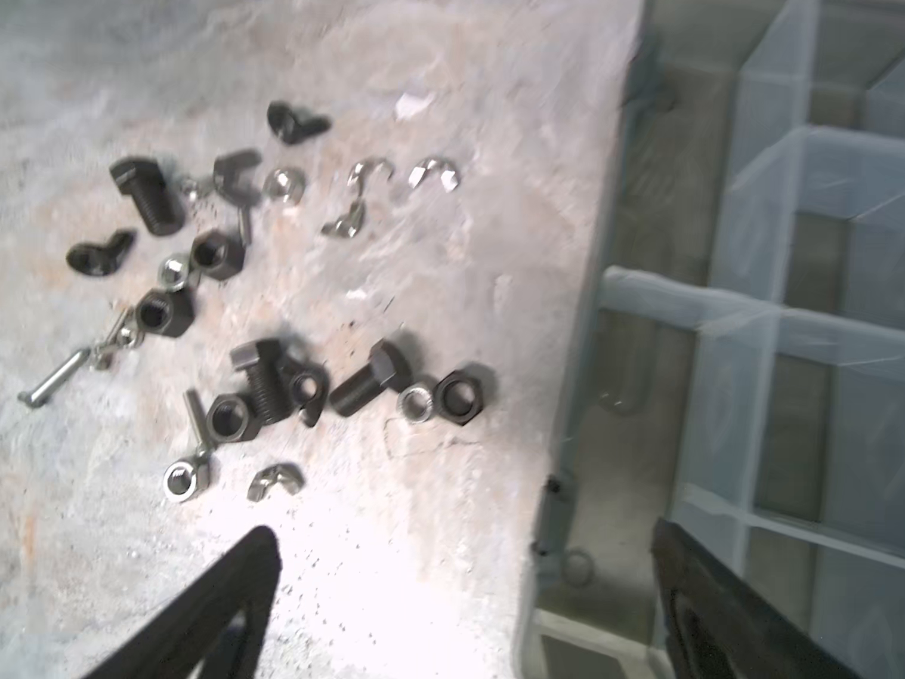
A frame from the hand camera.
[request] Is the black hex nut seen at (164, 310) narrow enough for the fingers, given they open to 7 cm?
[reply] Yes
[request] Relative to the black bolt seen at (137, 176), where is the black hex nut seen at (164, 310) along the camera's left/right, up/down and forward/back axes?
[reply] Right 2.0 cm, down 7.3 cm, back 0.5 cm
